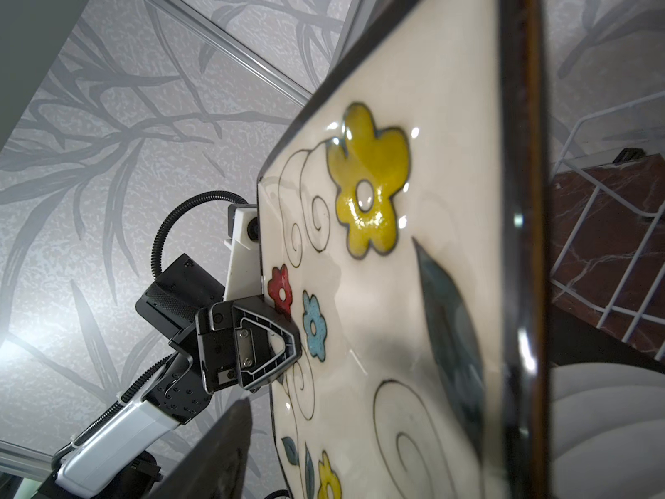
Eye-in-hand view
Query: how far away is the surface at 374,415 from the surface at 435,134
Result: around 3.5 in
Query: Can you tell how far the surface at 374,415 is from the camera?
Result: around 4.0 in
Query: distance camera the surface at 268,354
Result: around 8.7 in
